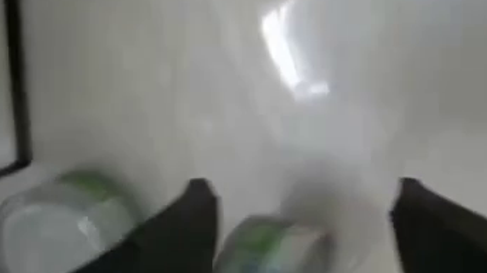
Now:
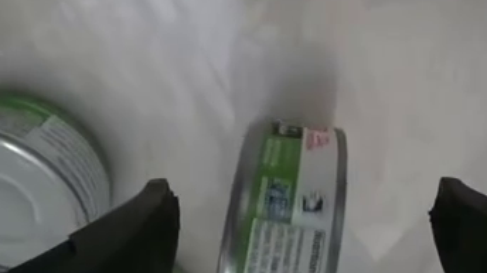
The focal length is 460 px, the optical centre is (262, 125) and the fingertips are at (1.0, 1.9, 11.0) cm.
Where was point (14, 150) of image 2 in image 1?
[79, 218]
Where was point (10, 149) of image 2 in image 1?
[76, 217]
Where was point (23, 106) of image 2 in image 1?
[95, 187]
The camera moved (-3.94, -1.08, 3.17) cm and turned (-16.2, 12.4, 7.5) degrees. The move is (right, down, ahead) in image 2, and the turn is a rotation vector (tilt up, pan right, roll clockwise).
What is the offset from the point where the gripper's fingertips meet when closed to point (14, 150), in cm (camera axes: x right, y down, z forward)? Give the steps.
Same point in image 1: (79, 218)
Lens distortion: small
Corrected for the turn = (79, 218) rotated by (16.2, -12.4, -7.5) degrees = (-36, 122)
Parallax in x = -36 - 14 = -50 px
Pixels from centre = -36 - 262 = -298 px
Depth = (focal length · move right - pixels from centre · move ahead) / parallax = (460 · (-3.94) - (-298) · 3.17) / (-50) = (-1812.4 - (-944.66)) / (-50) = -867.74 / (-50) = 17.4 cm
Right of the camera = (x - centre x) · depth / focal length = (14 - 262) · 17.4 / 460 = -9.4 cm
Down from the camera = (y - centre y) · depth / focal length = (150 - 125) · 17.4 / 460 = 0.9 cm
From the fingertips = (right, down, depth) - fingertips = (-9.4, 0.9, 17.4) - (1.0, 1.9, 11.0) = (-10.4, -1.0, 6.4) cm
Between the fingers? no
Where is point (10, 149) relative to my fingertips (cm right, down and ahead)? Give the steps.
Same point in image 1: (76, 217)
Lens distortion: small
Corrected for the turn = (76, 217) rotated by (16.2, -12.4, -7.5) degrees = (-40, 121)
Parallax in x = -40 - 10 = -50 px
Pixels from centre = -40 - 262 = -302 px
Depth = (focal length · move right - pixels from centre · move ahead) / parallax = (460 · (-3.94) - (-302) · 3.17) / (-50) = (-1812.4 - (-957.34)) / (-50) = -855.06 / (-50) = 17.1 cm
Right of the camera = (x - centre x) · depth / focal length = (10 - 262) · 17.1 / 460 = -9.4 cm
Down from the camera = (y - centre y) · depth / focal length = (149 - 125) · 17.1 / 460 = 0.9 cm
From the fingertips = (right, down, depth) - fingertips = (-9.4, 0.9, 17.1) - (1.0, 1.9, 11.0) = (-10.4, -1.0, 6.1) cm
Between the fingers? no
